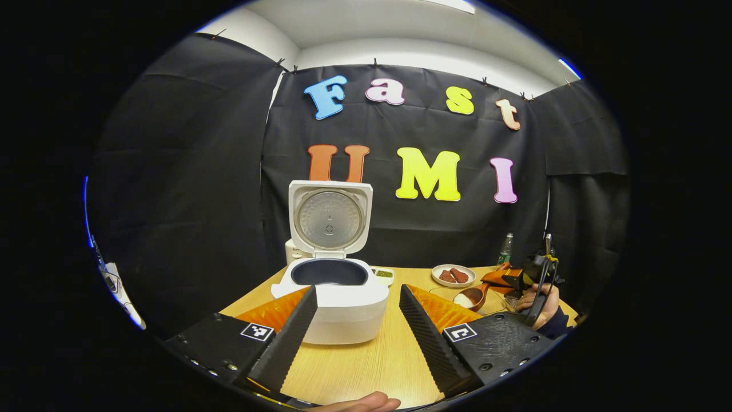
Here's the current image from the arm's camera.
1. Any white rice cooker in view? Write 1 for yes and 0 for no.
1
